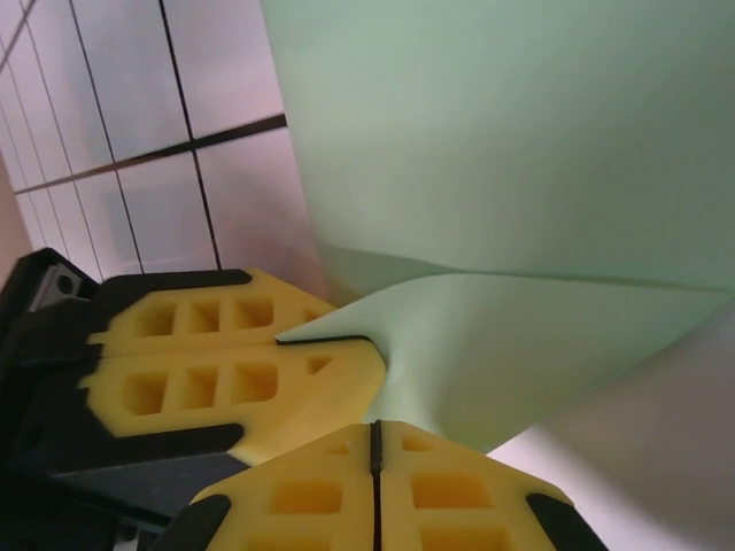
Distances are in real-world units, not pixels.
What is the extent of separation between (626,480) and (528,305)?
0.118 feet

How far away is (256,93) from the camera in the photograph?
130mm

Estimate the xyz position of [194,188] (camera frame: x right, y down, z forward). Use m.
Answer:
(-0.068, -0.036, 0.177)

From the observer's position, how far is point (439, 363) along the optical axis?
105 millimetres

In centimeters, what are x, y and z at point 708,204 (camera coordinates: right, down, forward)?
(4.7, -1.0, 6.2)

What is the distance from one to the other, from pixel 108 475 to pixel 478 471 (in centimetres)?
7.2

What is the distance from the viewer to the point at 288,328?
0.11m

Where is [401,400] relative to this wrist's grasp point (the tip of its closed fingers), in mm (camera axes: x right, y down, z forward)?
(7, -4, 22)

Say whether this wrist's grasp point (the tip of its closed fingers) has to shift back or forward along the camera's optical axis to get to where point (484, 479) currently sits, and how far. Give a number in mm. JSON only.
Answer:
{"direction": "back", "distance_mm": 26}

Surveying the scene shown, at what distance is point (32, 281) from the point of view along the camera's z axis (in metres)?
0.13

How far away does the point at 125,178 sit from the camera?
0.23m

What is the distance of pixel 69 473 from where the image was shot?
8.7 cm

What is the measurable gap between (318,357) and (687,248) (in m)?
0.07

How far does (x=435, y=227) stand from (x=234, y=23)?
0.09 meters

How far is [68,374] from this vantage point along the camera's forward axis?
0.10 meters

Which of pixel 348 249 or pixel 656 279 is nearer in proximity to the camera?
pixel 656 279

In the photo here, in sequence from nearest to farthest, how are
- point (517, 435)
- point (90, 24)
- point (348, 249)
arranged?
point (517, 435) → point (348, 249) → point (90, 24)

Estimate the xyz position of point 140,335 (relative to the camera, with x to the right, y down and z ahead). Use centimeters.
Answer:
(-5.5, 1.4, 11.0)

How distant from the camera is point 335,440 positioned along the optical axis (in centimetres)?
8.1

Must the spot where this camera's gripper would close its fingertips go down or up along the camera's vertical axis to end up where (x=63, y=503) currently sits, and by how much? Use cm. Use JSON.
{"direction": "down", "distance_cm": 1.8}

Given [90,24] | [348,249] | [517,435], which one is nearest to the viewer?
[517,435]

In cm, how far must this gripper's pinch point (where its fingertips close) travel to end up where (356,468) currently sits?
2.3

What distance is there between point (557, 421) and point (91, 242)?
0.34 metres

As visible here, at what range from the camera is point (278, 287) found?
0.396ft

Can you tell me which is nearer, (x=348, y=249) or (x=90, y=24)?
(x=348, y=249)

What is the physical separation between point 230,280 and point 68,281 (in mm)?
60

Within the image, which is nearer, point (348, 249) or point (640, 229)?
point (640, 229)
